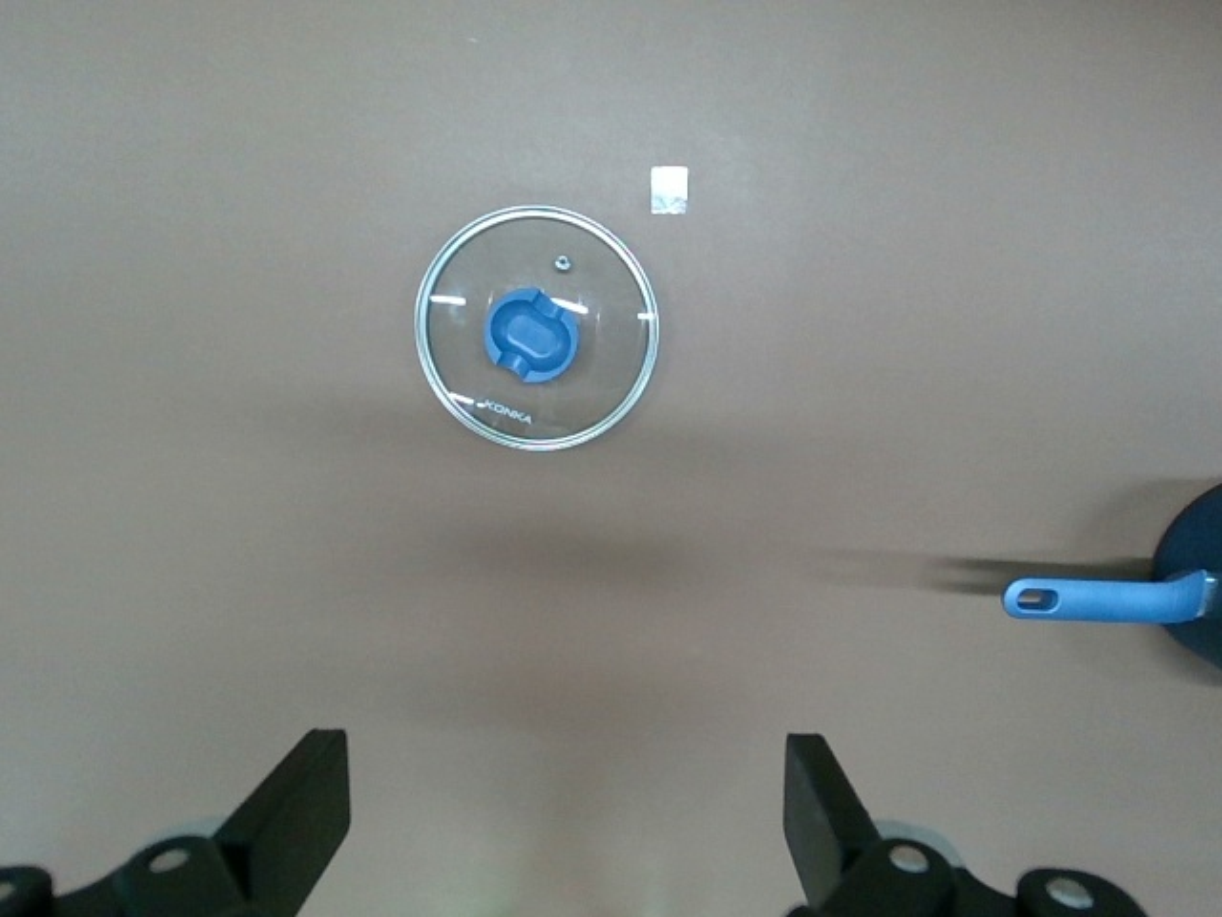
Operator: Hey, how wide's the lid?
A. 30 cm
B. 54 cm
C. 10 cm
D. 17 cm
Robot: D
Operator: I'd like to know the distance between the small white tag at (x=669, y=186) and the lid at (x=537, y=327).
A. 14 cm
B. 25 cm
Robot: A
